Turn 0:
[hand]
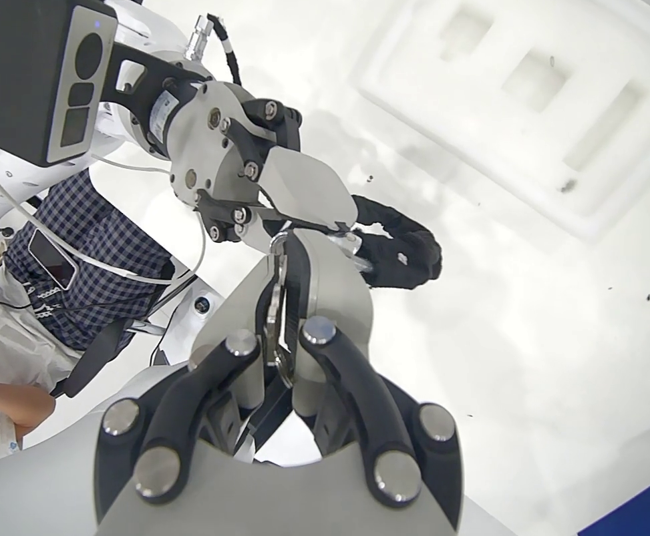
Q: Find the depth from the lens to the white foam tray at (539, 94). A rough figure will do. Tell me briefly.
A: 0.34 m from the camera.
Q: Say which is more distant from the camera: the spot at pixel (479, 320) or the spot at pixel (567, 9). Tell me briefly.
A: The spot at pixel (479, 320) is further away.
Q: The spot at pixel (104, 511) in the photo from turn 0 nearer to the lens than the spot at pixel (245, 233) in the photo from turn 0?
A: yes
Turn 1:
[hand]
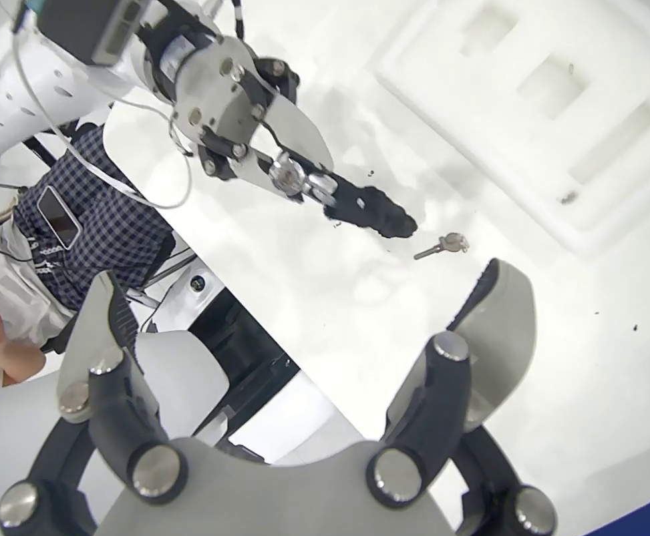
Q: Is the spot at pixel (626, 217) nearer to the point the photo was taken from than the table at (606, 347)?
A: yes
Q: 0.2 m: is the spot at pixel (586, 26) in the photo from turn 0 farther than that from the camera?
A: yes
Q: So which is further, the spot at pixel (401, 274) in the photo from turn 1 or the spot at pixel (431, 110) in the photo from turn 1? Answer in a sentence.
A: The spot at pixel (401, 274) in the photo from turn 1 is farther.
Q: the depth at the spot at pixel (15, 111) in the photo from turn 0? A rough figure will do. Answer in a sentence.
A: The spot at pixel (15, 111) in the photo from turn 0 sits about 0.11 m away.
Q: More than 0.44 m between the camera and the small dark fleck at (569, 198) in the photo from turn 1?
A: no
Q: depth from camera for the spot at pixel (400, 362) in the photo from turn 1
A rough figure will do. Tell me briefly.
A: Somewhere near 0.47 m.
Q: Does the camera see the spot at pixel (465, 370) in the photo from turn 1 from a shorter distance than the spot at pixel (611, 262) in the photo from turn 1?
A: yes
